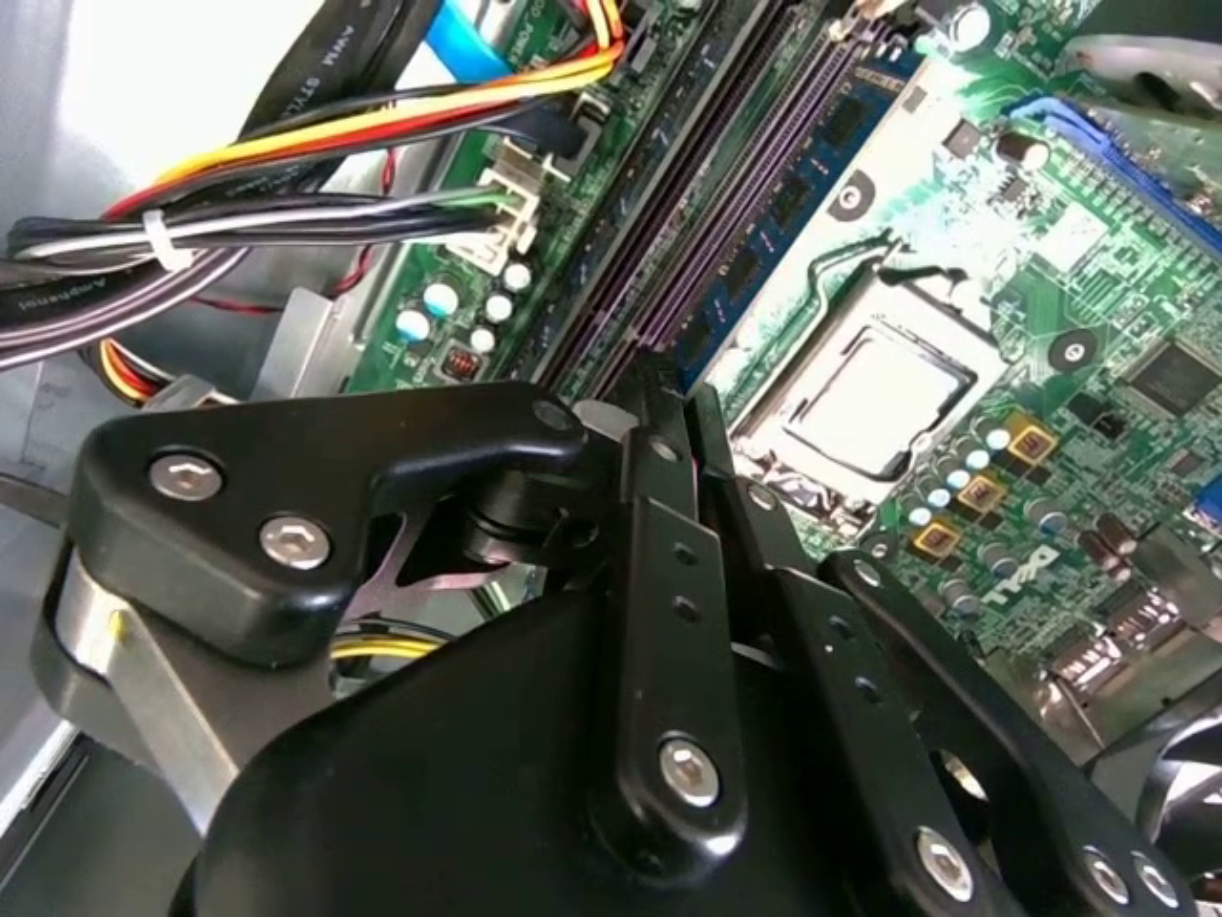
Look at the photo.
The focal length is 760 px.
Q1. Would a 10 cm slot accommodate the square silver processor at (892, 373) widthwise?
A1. Yes.

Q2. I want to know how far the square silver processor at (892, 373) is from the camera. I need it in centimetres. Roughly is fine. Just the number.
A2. 19

